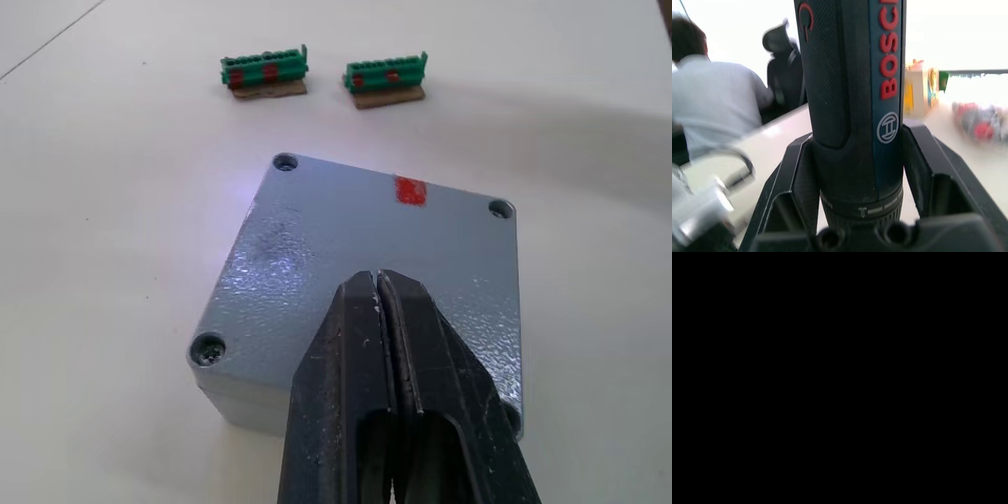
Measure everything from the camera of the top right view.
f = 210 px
What's the range from the camera to the spot at pixel (821, 182)? Answer: In this image, the depth of the spot at pixel (821, 182) is roughly 0.085 m.
What's the range from the camera to the spot at pixel (848, 72)? Answer: In this image, the depth of the spot at pixel (848, 72) is roughly 0.061 m.
What's the range from the camera to the spot at pixel (725, 110)? Answer: In this image, the depth of the spot at pixel (725, 110) is roughly 0.876 m.
What's the range from the camera to the spot at pixel (995, 234)? Answer: In this image, the depth of the spot at pixel (995, 234) is roughly 0.048 m.
